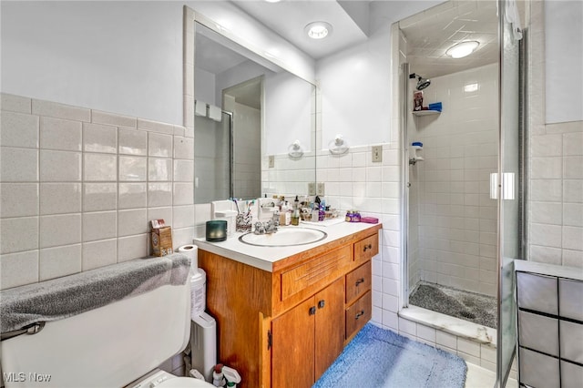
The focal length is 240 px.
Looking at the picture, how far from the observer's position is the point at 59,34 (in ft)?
2.81

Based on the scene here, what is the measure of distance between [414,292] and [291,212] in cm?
145

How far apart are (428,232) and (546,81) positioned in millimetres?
1560

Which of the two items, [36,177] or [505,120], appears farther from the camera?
[505,120]

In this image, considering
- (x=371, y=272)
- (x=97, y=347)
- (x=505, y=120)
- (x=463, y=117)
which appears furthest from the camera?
(x=463, y=117)

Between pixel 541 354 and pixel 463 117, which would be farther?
pixel 463 117

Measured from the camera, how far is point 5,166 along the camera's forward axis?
0.76 metres

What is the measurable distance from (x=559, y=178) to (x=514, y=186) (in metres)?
0.31

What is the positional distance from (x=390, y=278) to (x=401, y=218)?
1.41 ft

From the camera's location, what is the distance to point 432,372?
1.35 m

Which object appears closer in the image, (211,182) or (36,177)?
(36,177)

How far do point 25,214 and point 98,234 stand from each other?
211 mm

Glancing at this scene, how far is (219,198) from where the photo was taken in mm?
1392

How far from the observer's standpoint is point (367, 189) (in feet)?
5.88

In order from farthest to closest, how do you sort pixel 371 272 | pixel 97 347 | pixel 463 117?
pixel 463 117 → pixel 371 272 → pixel 97 347

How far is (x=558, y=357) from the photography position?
1.07 m

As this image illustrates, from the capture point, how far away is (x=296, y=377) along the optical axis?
1.06m

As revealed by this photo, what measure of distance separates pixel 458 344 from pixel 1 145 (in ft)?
7.54

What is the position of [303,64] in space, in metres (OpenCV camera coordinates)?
(0.10, -1.05, 1.97)

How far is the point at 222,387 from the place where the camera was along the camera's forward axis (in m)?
1.04

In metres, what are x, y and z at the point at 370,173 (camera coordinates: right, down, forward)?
(0.58, -0.15, 1.78)

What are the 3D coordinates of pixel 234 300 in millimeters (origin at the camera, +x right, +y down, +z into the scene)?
(-244, 455, 1044)

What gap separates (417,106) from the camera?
88.6 inches
